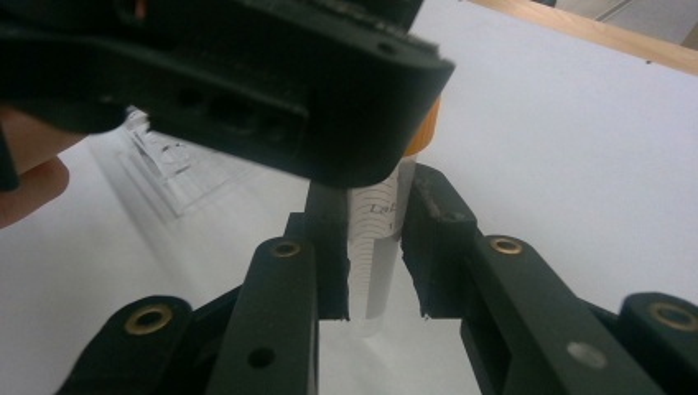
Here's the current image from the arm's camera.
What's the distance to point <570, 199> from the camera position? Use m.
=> Roughly 0.218 m from the viewpoint.
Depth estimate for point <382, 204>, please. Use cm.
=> Roughly 8.3 cm from the viewpoint.
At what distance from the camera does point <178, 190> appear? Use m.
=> Its depth is about 0.228 m.
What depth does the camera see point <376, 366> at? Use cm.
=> Estimated at 16.1 cm.
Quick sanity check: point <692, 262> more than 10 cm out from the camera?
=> Yes
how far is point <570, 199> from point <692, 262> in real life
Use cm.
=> Roughly 6.4 cm in a straight line.
